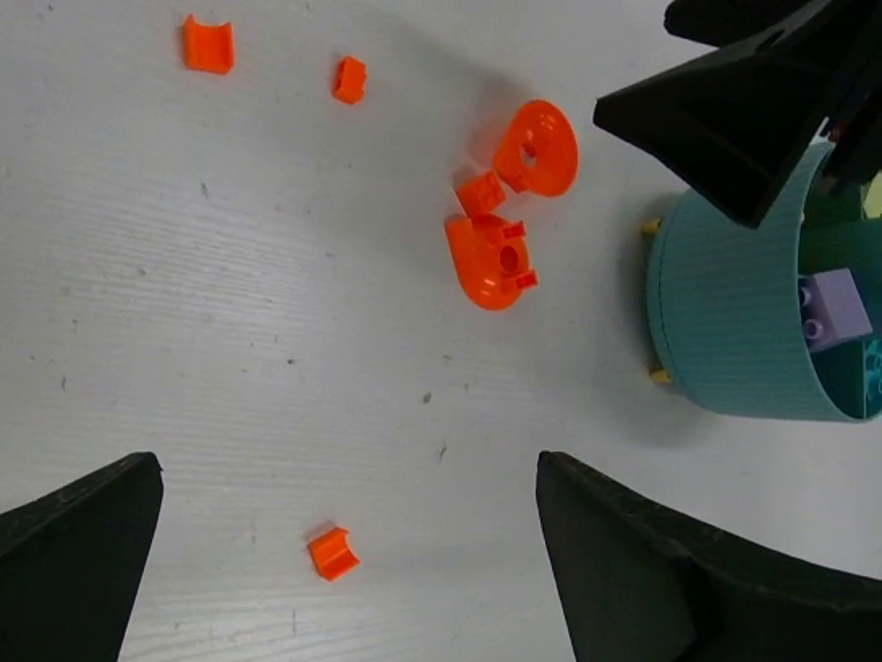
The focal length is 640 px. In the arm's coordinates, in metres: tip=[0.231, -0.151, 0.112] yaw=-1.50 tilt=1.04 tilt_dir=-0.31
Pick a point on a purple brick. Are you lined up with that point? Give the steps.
Purple brick: pixel (837, 319)
Going straight down, the gripper lands at: (204, 452)
Gap right in the picture ≈ 0.255 m
Gap up in the picture ≈ 0.055 m
Picture right, in the arm's axes = (cos(yaw), sin(yaw)) = (cos(-1.50), sin(-1.50)) = (0.071, -0.997)
Picture up, in the arm's axes = (-sin(yaw), cos(yaw)) = (0.997, 0.071)
Move = gap right * picture right + gap up * picture up = 0.255 * (0.071, -0.997) + 0.055 * (0.997, 0.071) = (0.073, -0.250) m
Goal = tip + move = (0.231, -0.151) + (0.073, -0.250) = (0.304, -0.401) m
Distance to move = sqrt(0.073^2 + (-0.250)^2) = 0.260 m
Lined up (within 0.02 m)? 0.260 >= 0.02, so no
